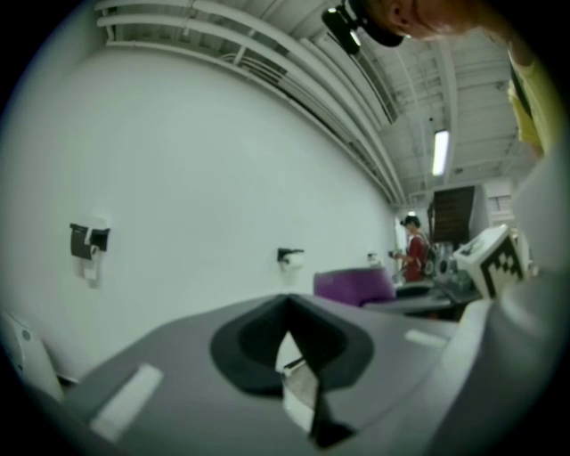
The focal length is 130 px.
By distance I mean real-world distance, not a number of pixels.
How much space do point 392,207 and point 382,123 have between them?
3.493 meters

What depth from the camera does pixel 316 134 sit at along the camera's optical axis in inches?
51.77

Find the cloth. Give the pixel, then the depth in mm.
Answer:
(351,286), 150 mm

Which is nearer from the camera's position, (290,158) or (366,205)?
(290,158)

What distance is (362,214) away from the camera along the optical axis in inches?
74.69

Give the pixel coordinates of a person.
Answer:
(415, 254)

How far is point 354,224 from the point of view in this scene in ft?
5.485

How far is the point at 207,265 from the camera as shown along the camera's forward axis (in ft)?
2.030

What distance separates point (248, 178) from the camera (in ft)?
2.594

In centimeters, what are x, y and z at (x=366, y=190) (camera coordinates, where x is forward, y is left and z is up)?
(212.4, -141.6, 69.0)

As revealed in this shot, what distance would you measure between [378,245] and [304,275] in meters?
2.135

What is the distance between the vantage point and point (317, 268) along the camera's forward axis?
3.728 ft

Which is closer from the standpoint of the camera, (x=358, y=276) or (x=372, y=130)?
(x=358, y=276)

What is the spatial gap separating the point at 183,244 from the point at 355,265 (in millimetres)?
1828

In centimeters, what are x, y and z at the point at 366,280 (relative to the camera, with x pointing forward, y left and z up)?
(14.6, -9.9, -6.3)

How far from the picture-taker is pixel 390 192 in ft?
9.249

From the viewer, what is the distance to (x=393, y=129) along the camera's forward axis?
4.723 feet

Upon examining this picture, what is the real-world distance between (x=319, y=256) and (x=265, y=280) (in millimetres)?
549

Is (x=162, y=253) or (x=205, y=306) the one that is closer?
(x=162, y=253)
